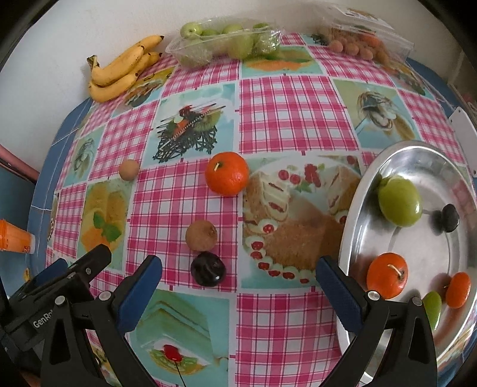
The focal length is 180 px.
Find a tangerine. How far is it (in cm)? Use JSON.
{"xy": [227, 173], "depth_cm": 14.0}
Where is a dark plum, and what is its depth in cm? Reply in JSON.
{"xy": [207, 269], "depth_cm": 12.8}
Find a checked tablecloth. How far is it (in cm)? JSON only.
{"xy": [267, 119], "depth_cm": 18.2}
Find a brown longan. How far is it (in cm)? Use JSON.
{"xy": [201, 236], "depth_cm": 13.8}
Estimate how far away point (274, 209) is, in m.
0.154
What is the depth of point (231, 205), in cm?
16.3
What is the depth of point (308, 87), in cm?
18.5
